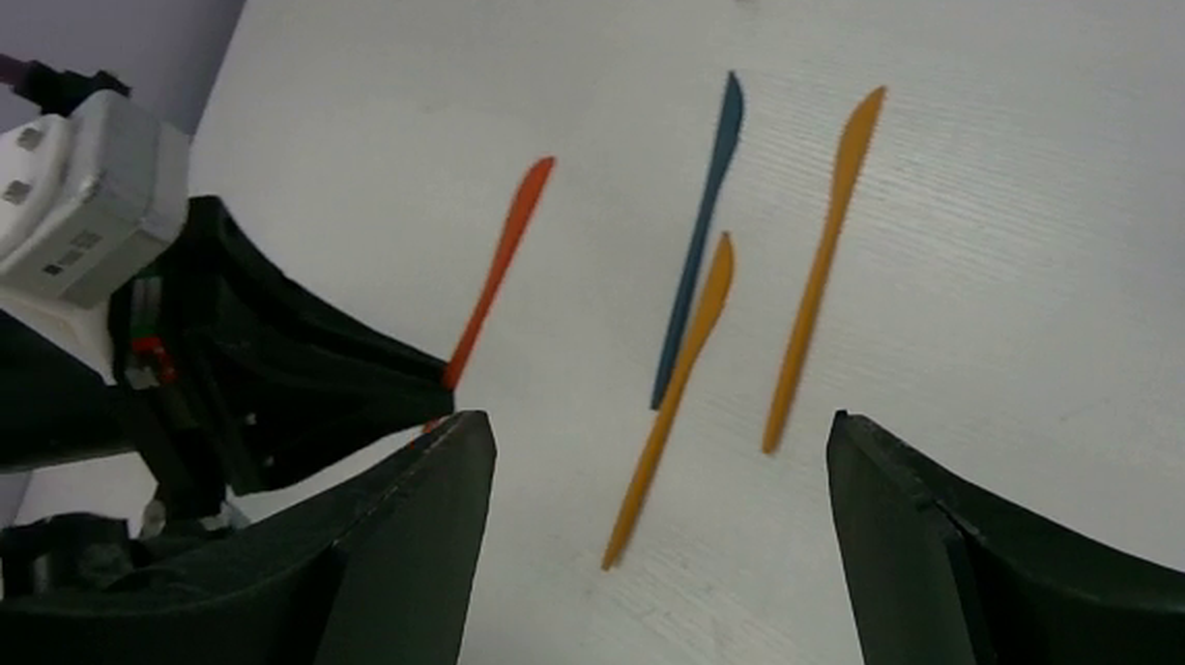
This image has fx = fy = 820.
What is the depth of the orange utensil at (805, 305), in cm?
40.4
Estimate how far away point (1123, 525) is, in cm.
32.1
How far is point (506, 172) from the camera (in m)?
0.515
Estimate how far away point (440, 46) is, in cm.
56.7
